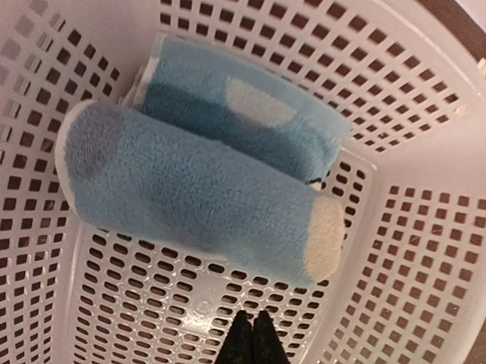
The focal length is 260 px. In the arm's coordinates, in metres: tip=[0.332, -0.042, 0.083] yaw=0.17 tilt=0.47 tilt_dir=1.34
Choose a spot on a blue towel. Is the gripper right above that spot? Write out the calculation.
Blue towel: at (140, 177)
Where the gripper would land: (231, 270)
Offset right in the image ≈ -0.043 m
Offset up in the image ≈ 0.057 m
Image right, in the arm's axes = (cos(yaw), sin(yaw)) = (cos(0.17), sin(0.17)) = (0.986, 0.169)
Image up, in the arm's axes = (-sin(yaw), cos(yaw)) = (-0.169, 0.986)
Move = offset right × image right + offset up × image up = -0.043 × (0.986, 0.169) + 0.057 × (-0.169, 0.986) = (-0.052, 0.049) m
Goal = tip + move = (0.332, -0.042) + (-0.052, 0.049) = (0.280, 0.007) m
Distance to move = √((-0.052)² + 0.049²) = 0.071 m
Lined up (within 0.02 m)? 0.071 ≥ 0.02, so no
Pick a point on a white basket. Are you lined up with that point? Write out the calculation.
White basket: at (89, 295)
Where the gripper would land: (231, 270)
Offset right in the image ≈ -0.101 m
Offset up in the image ≈ -0.021 m
Image right, in the arm's axes = (cos(yaw), sin(yaw)) = (cos(0.17), sin(0.17)) = (0.986, 0.169)
Image up, in the arm's axes = (-sin(yaw), cos(yaw)) = (-0.169, 0.986)
Move = offset right × image right + offset up × image up = -0.101 × (0.986, 0.169) + (-0.021) × (-0.169, 0.986) = (-0.096, -0.038) m
Goal = tip + move = (0.332, -0.042) + (-0.096, -0.038) = (0.236, -0.080) m
Distance to move = √((-0.096)² + (-0.038)²) = 0.103 m
Lined up (within 0.02 m)? 0.103 ≥ 0.02, so no
